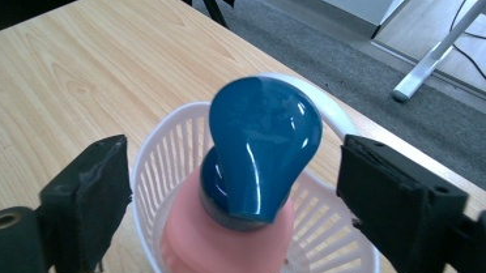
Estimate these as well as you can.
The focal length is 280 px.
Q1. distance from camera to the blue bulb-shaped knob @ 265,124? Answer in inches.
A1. 3.1 in

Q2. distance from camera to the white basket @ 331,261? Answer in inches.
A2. 6.8 in

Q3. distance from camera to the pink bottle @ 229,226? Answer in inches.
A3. 4.5 in

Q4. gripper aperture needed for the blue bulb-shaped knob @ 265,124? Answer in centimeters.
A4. 2.6 cm

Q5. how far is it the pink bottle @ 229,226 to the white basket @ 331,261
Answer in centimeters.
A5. 9.6 cm

